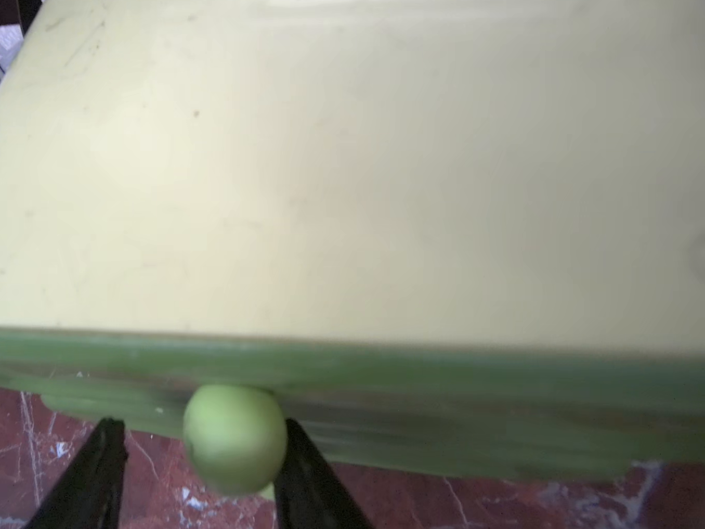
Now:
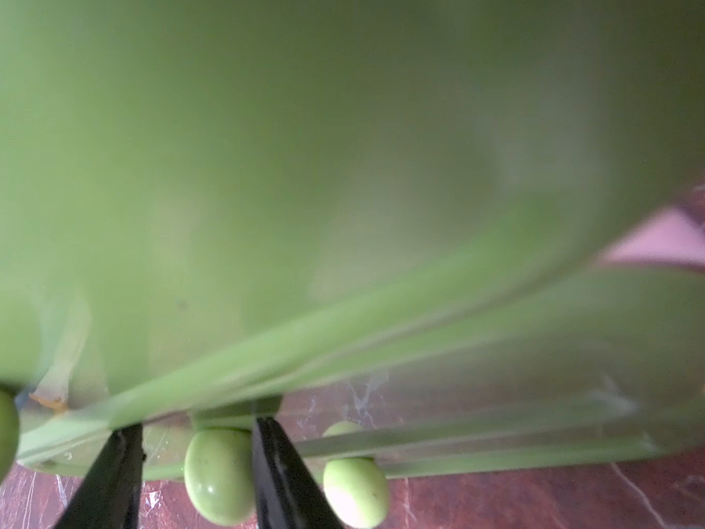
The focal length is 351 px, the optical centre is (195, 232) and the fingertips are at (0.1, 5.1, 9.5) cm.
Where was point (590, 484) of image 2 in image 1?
[436, 491]
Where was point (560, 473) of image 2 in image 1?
[417, 479]
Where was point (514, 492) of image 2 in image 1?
[392, 490]
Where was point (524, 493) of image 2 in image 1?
[398, 492]
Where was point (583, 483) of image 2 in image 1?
[433, 490]
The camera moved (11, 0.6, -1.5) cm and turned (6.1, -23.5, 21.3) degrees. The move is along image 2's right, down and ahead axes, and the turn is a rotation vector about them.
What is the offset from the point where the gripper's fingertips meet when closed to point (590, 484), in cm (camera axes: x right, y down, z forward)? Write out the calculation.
Match in image 1: (436, 491)
Lens distortion: small
Corrected for the turn = (436, 491) rotated by (-6.1, 23.5, -21.3) degrees = (1014, 533)
Shift in x = 1014 - 590 = 424 px
Pixels from centre = 1014 - 195 = 819 px
Depth = (focal length × move right - pixels from centre × move ahead) / shift = (351 × 11 - 819 × (-1.5)) / 424 = (3861 - (-1228.5)) / 424 = 5089.5 / 424 = 12.0 cm
Right of the camera ≈ 13.6 cm
Down from the camera ≈ 8.0 cm
Offset = (right, down, depth) - fingertips = (13.6, 8.0, 12.0) - (0.1, 5.1, 9.5) = (13.5, 2.9, 2.5) cm
Would closing now pinch that exact spot? no
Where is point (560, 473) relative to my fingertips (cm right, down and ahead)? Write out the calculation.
Match in image 1: (417, 479)
Lens distortion: small
Corrected for the turn = (417, 479) rotated by (-6.1, 23.5, -21.3) degrees = (940, 512)
Shift in x = 940 - 560 = 380 px
Pixels from centre = 940 - 195 = 745 px
Depth = (focal length × move right - pixels from centre × move ahead) / shift = (351 × 11 - 745 × (-1.5)) / 380 = (3861 - (-1117.5)) / 380 = 4978.5 / 380 = 13.1 cm
Right of the camera ≈ 13.7 cm
Down from the camera ≈ 8.4 cm
Offset = (right, down, depth) - fingertips = (13.7, 8.4, 13.1) - (0.1, 5.1, 9.5) = (13.6, 3.3, 3.6) cm
Would closing now pinch that exact spot? no
